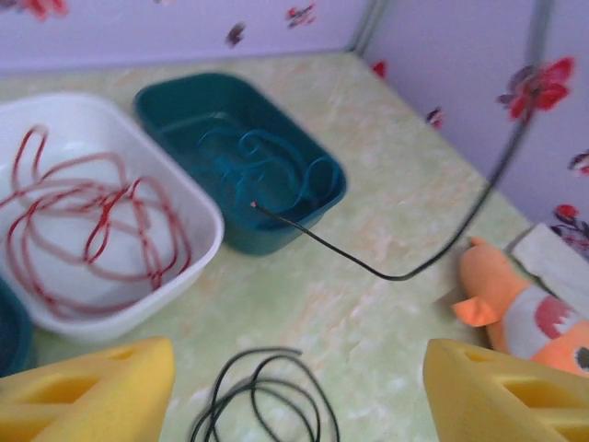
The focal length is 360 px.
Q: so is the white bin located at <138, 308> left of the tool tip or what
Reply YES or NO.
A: YES
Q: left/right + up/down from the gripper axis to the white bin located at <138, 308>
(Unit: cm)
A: left 11.8 cm; down 11.2 cm
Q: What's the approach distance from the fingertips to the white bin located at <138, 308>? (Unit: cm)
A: roughly 12.7 cm
